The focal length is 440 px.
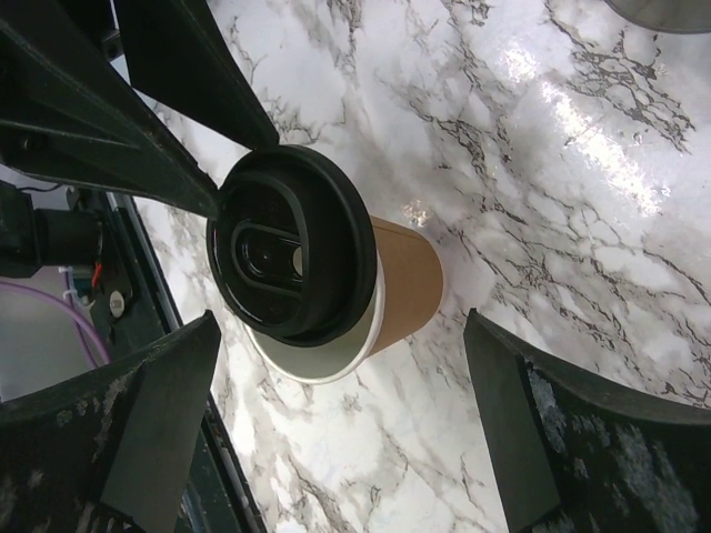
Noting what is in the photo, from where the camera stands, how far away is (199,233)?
1.312 ft

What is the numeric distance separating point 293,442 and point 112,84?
0.908 ft

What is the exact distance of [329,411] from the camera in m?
0.31

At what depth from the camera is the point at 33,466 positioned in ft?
0.21

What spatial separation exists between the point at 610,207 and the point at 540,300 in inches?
2.21

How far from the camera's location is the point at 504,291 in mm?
237

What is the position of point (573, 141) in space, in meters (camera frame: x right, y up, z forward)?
(0.107, 0.063, 0.215)

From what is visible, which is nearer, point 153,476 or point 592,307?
point 153,476

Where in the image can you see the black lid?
(291, 244)

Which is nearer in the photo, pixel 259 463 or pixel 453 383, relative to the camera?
pixel 453 383

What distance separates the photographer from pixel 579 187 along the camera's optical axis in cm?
21.5

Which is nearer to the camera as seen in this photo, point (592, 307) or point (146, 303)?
point (592, 307)

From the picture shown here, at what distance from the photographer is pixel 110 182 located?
16.2 centimetres

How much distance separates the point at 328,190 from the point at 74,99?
89 millimetres

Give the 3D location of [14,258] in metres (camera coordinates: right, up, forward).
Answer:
(-0.329, 0.010, 0.413)

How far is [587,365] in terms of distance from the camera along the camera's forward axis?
0.703ft

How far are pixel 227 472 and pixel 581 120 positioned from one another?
0.38 meters

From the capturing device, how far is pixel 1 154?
155mm
